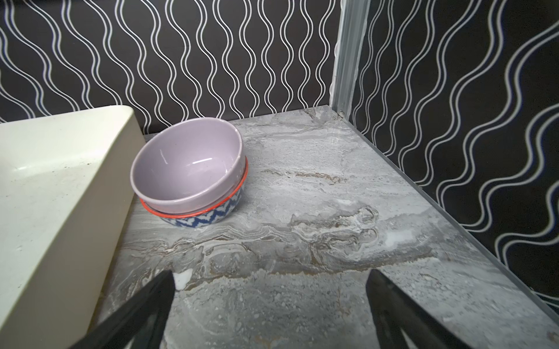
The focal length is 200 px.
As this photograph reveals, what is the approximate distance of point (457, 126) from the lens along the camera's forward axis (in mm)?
247

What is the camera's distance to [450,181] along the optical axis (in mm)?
268

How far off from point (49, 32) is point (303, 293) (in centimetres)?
54.0

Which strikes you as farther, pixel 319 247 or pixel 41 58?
pixel 41 58

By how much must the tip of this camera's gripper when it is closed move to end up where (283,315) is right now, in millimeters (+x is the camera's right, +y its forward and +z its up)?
(13, 71, -66)

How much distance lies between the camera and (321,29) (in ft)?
1.336

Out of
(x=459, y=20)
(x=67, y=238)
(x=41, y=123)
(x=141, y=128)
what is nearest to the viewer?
(x=67, y=238)

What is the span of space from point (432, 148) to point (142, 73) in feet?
1.721

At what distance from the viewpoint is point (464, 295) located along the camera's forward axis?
16.7cm

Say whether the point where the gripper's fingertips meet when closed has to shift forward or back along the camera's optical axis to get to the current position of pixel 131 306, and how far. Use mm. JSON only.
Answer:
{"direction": "back", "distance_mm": 24}

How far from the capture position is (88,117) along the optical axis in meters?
0.324

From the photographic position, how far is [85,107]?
40.3 centimetres

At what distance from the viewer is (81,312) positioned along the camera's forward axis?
163mm

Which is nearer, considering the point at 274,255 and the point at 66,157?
the point at 274,255

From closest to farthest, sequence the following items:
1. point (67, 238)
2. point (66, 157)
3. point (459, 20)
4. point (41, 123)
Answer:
point (67, 238)
point (459, 20)
point (41, 123)
point (66, 157)

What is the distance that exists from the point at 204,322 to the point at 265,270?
0.064 meters

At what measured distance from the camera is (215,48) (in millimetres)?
391

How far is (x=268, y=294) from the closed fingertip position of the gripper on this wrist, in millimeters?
101

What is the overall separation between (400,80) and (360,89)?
118 mm

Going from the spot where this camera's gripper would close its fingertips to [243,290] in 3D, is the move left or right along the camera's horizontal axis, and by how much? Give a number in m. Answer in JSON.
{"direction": "left", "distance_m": 0.023}

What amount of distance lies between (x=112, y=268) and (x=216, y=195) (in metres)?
0.137

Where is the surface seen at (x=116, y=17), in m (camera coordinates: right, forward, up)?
(-0.263, 0.337, 0.246)

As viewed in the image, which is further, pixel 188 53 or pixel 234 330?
pixel 188 53

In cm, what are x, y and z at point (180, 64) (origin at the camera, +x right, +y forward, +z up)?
(-17.8, 39.4, 19.7)

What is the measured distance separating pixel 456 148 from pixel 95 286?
16.94 inches

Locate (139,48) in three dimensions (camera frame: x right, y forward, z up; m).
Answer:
(-0.244, 0.368, 0.212)

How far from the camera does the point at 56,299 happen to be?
14.1 cm
